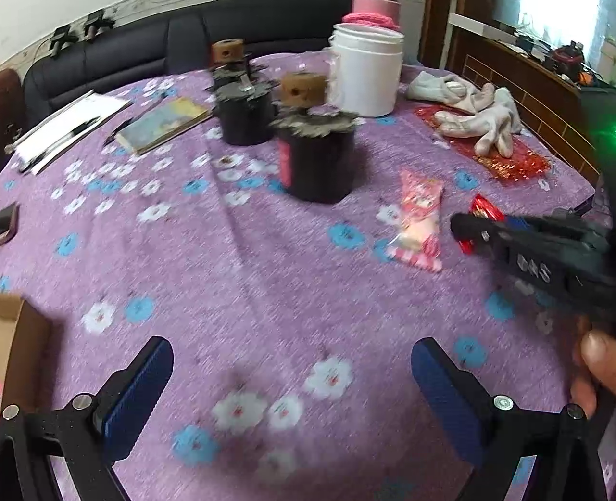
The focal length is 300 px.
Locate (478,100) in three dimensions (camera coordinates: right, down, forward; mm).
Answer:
(230, -198, 309)

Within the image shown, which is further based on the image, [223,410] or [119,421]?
[223,410]

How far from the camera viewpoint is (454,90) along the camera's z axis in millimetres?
320

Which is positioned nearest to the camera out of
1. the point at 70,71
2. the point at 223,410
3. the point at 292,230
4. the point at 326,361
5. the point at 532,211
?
the point at 223,410

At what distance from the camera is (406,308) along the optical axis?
0.17 m

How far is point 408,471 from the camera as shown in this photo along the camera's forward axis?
11.4 centimetres

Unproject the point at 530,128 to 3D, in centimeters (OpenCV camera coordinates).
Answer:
(75.2, -40.8, 71.9)

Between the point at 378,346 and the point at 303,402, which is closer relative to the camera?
the point at 303,402

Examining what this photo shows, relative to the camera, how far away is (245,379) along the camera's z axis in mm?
144

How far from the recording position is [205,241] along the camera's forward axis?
0.20 meters

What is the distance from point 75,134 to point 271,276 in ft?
1.29

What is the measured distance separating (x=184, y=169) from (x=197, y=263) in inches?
4.60

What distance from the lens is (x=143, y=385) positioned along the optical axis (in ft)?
0.26

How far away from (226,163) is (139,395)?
0.22m

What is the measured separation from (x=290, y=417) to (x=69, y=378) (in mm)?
141

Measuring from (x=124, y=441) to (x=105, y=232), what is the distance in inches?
7.68

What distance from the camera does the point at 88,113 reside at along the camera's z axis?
0.35 m

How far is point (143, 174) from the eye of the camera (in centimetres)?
25.0

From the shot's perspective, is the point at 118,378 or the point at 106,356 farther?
the point at 106,356

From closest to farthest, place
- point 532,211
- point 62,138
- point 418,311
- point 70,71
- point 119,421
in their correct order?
point 119,421 → point 418,311 → point 532,211 → point 62,138 → point 70,71

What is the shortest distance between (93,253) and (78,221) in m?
0.06

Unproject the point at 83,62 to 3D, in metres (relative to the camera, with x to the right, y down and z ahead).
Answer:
(-0.956, -0.824, 0.800)

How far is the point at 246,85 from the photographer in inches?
9.90
